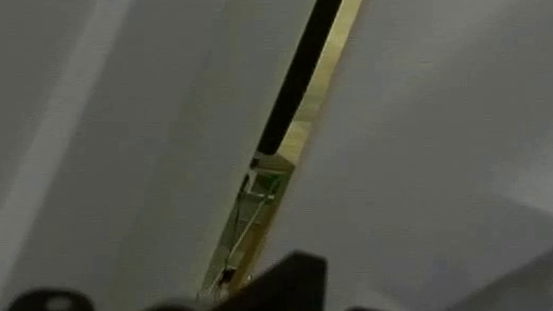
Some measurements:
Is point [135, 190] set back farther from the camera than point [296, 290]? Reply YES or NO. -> YES
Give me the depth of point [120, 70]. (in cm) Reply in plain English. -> The scene depth at point [120, 70] is 19.1 cm.
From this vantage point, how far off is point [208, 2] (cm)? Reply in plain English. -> In this image, the depth of point [208, 2] is roughly 20.9 cm.
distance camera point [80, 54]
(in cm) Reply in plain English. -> In this image, the depth of point [80, 54] is roughly 19.0 cm.
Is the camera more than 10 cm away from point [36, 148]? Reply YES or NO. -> YES
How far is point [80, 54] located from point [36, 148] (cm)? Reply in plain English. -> The distance from point [80, 54] to point [36, 148] is 2.6 cm.
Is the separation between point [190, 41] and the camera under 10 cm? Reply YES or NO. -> NO
